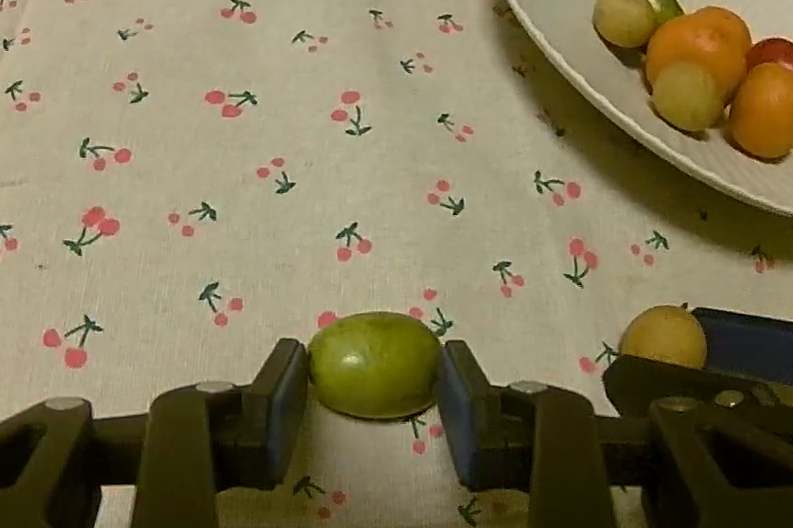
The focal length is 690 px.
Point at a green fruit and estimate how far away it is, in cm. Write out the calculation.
Pixel: (372, 364)
Edge pixels: (374, 312), (374, 421)
Apparent size = 421 - 312 = 109 px
Actual size: about 2.6 cm
Distance = focal length * actual size / apparent size = 690 * 2.6 / 109 = 16.5 cm
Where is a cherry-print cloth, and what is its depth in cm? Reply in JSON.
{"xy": [14, 148], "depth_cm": 20.3}
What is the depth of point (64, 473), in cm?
7.5
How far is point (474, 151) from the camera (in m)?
0.235
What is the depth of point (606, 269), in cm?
21.7
